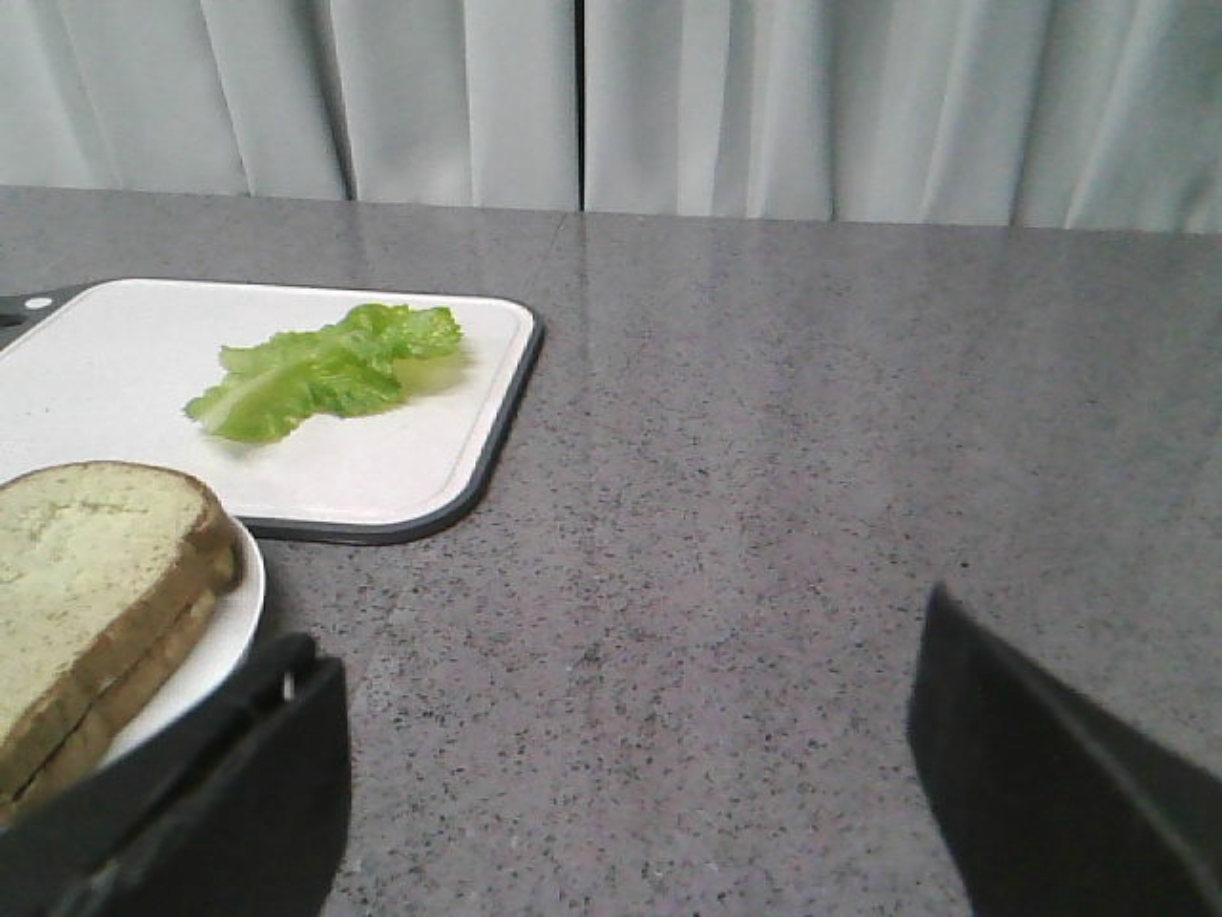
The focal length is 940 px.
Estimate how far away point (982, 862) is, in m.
0.097
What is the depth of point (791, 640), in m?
0.368
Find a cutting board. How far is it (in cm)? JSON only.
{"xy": [115, 384], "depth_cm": 52.5}
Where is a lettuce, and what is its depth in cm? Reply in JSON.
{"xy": [323, 371], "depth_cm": 50.5}
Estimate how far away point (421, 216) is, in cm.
76.0
